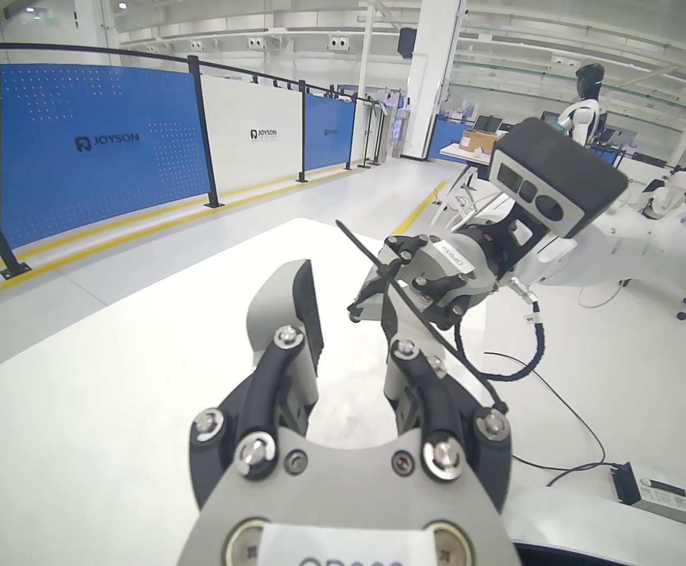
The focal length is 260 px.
| the surface at column 314, row 7 distance from lens (feet) | 14.5 |
| more distant of the surface at column 363, row 184 / the surface at column 482, row 389 | surface at column 363, row 184 |
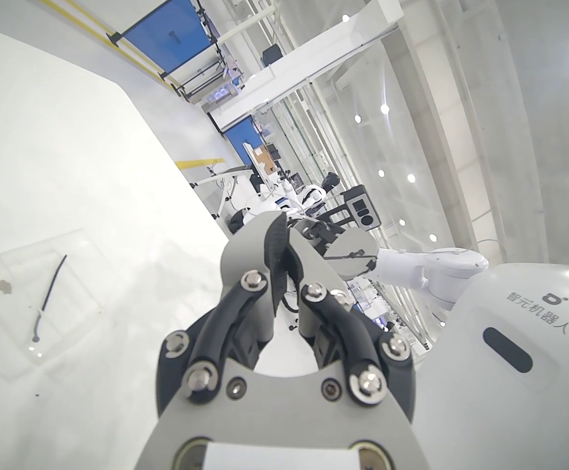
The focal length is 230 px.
| the short strip seen at column 51, row 288 distance from lens (feet) | 0.7 |
| more distant of the surface at column 498, row 280 / the surface at column 122, row 144 | surface at column 122, row 144 |
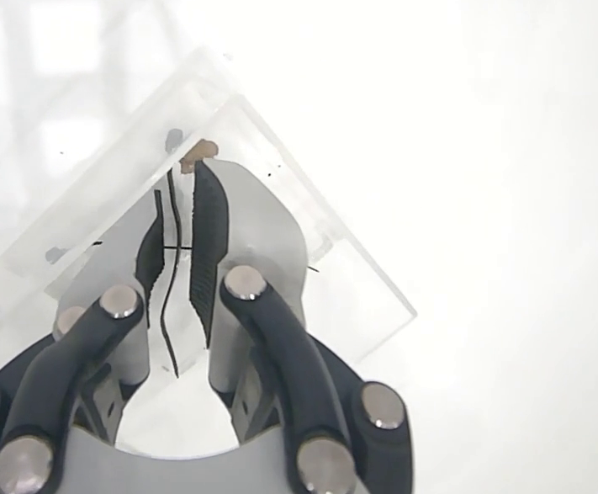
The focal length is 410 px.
| the surface at column 541, row 195 distance from lens (feet) | 0.7 |
| more distant of the surface at column 316, row 278 / the surface at column 162, row 108 | surface at column 316, row 278 |
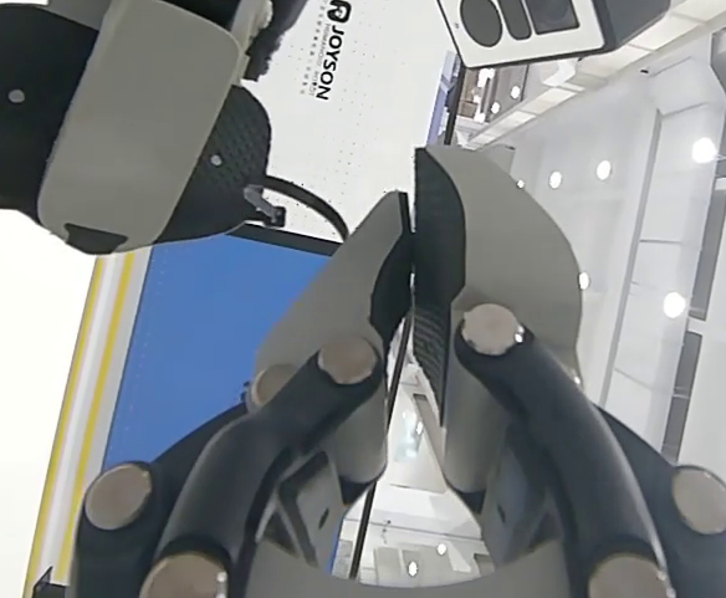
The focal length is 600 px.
| the surface at column 712, row 251 distance from lens (feet) | 11.2 |
| more distant of the surface at column 182, row 591 / the surface at column 267, row 276 | surface at column 267, row 276 |
